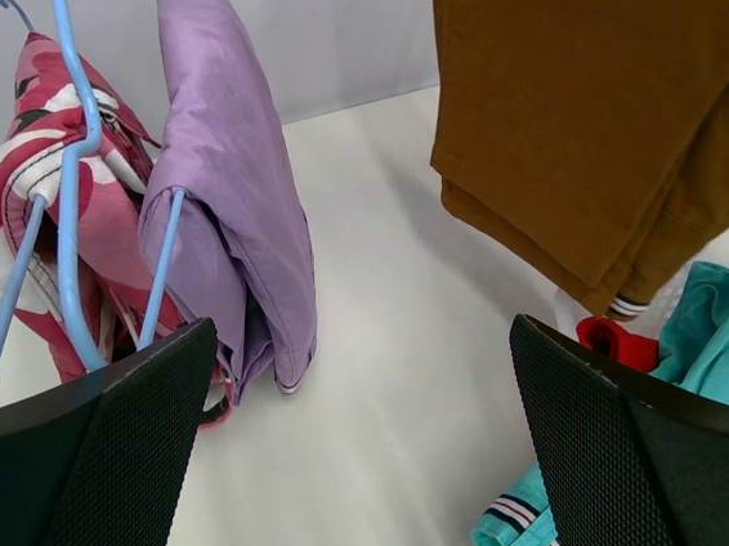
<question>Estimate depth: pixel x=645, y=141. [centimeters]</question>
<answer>28.4 centimeters</answer>
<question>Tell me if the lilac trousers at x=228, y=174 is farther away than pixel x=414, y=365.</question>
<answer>No</answer>
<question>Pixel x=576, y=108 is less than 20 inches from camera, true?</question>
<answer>Yes</answer>
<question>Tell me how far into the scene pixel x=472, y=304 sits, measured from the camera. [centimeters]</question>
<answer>53.3 centimeters</answer>
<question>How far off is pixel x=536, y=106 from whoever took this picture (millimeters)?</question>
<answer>330 millimeters</answer>
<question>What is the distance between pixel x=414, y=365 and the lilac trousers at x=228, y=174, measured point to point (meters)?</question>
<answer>0.302 meters</answer>
